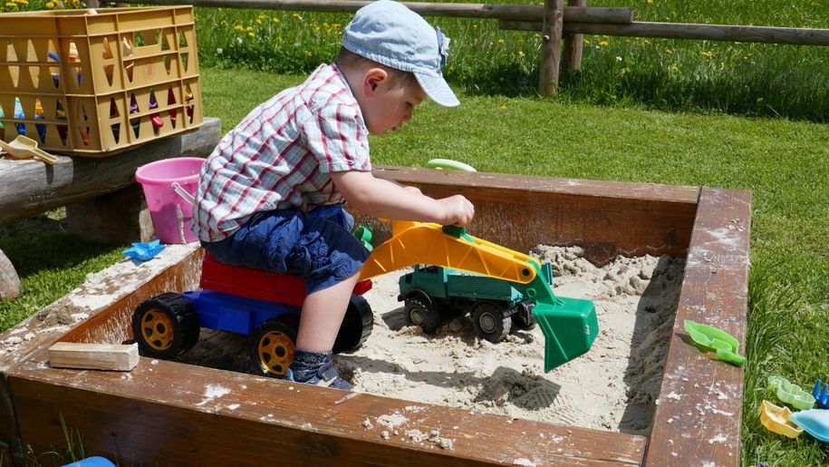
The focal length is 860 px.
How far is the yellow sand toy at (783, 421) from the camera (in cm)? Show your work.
Edge pixels: (759, 416), (801, 430)
Physical size ≈ 10.7 cm
Size in pixels = √((801 − 759)² + (430 − 416)²) = 44 px
Depth = focal length × physical size ÷ size in pixels = 860 × 10.7 ÷ 44 = 209.1 cm
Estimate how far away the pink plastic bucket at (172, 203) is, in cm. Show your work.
Edge pixels: (170, 158), (170, 244)
Physical size ≈ 27.4 cm
Size in pixels = 244 − 158 = 86 px
Depth = focal length × physical size ÷ size in pixels = 860 × 27.4 ÷ 86 = 274.0 cm
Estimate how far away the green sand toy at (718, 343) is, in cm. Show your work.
Edge pixels: (683, 327), (745, 358)
Physical size ≈ 14.2 cm
Size in pixels = √((745 − 683)² + (358 − 327)²) = 69 px
Depth = focal length × physical size ÷ size in pixels = 860 × 14.2 ÷ 69 = 177.0 cm
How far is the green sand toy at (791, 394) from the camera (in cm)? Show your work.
Edge pixels: (767, 379), (813, 407)
Physical size ≈ 13.6 cm
Size in pixels = √((813 − 767)² + (407 − 379)²) = 54 px
Depth = focal length × physical size ÷ size in pixels = 860 × 13.6 ÷ 54 = 216.6 cm
